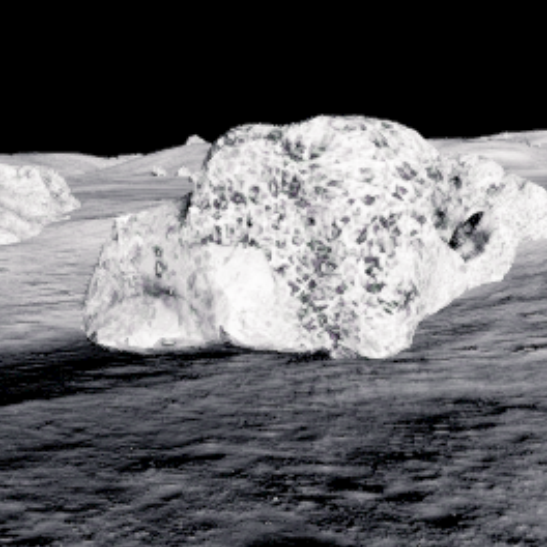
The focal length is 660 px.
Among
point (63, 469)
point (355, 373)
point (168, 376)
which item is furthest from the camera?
point (168, 376)

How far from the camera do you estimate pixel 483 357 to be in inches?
778

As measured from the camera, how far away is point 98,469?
1227cm

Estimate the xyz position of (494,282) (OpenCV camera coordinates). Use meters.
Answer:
(10.32, 0.62, 31.14)

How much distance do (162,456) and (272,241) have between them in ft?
29.1

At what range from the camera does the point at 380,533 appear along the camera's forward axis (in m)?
9.17

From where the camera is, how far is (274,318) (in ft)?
66.1

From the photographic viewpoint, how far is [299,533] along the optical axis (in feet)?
30.4

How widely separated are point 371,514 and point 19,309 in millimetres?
35421

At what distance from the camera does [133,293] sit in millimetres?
24374

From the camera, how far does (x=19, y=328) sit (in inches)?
1432

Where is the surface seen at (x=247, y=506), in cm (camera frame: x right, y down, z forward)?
(-42, 381, 1028)

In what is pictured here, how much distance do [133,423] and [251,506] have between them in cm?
583

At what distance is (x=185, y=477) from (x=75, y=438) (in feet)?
12.8

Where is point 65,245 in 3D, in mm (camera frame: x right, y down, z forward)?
(-17544, -1920, 57404)

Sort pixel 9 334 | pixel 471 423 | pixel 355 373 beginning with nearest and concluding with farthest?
pixel 471 423 → pixel 355 373 → pixel 9 334

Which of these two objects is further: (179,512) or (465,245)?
(465,245)

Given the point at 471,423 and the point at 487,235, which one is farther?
the point at 487,235

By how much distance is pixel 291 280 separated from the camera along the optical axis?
792 inches

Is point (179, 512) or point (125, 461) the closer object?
point (179, 512)

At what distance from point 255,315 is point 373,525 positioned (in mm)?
11017

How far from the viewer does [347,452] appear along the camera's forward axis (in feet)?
41.3

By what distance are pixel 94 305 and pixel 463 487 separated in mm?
18270
